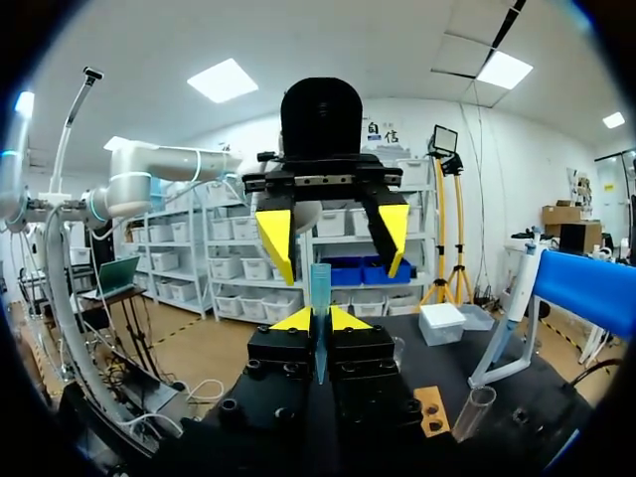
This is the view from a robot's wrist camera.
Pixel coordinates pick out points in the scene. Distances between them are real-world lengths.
Kindly provide the distance between the point at <395, 75> and the point at <455, 163>. A rough figure will do. Tell me briefly. Around 1.1 metres, point to point.
Determine whether the point at <280, 199> is positioned at a distance of less than 0.25 metres from the camera. Return a boolean. True
what is distance of the point at <190, 206> to the camera
A rough figure will do. Tell me briefly. The camera is 2.1 metres from the point at <190, 206>.
